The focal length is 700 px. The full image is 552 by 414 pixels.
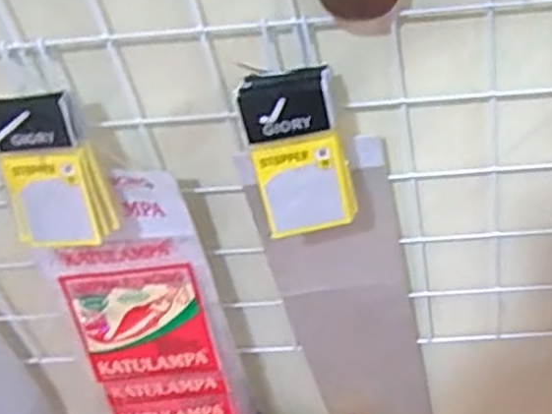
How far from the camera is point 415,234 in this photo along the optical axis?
521 millimetres

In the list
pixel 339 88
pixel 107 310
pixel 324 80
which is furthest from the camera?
pixel 107 310

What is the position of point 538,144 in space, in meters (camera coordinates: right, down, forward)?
(0.179, -0.044, 0.455)

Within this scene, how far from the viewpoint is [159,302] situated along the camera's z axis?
55.3 cm

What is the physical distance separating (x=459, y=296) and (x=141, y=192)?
0.26 m

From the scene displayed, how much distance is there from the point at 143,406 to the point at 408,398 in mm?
239

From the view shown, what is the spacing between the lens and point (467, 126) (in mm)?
458

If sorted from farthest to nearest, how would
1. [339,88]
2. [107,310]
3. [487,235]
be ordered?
1. [107,310]
2. [487,235]
3. [339,88]

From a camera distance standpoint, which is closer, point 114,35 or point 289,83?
point 289,83

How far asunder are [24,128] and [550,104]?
1.090 feet

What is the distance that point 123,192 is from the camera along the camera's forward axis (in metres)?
0.51

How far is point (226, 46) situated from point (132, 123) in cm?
9.0

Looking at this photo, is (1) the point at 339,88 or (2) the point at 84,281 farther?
(2) the point at 84,281

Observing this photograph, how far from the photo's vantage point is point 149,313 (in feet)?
1.83

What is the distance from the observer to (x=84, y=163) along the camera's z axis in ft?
1.57

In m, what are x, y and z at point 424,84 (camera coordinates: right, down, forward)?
(0.097, -0.080, 0.446)

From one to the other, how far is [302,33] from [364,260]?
0.573ft

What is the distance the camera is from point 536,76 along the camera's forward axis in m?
0.43

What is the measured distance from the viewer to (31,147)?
479mm

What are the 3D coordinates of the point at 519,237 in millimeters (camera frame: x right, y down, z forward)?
(184, 23, 506)

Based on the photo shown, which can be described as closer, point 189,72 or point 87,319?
point 189,72

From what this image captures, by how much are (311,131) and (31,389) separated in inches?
16.18

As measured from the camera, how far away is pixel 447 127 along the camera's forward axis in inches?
18.19
